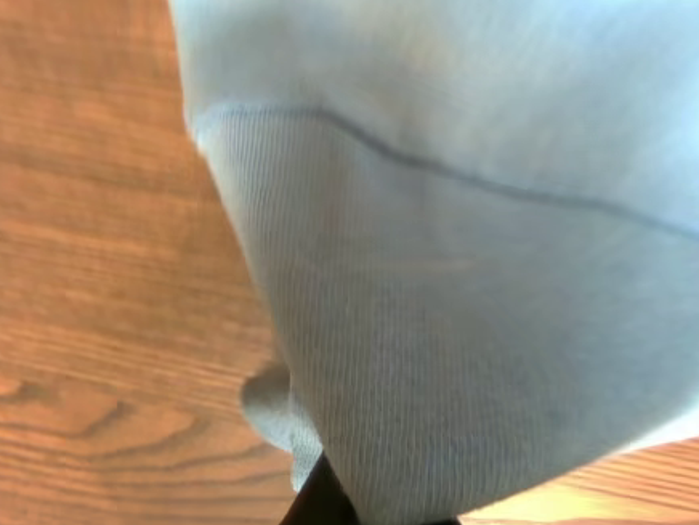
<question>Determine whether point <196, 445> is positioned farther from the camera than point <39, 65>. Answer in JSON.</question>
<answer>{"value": true}</answer>
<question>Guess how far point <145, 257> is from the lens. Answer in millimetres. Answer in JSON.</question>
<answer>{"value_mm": 171}</answer>
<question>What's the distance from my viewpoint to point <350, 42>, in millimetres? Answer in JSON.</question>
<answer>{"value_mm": 131}</answer>
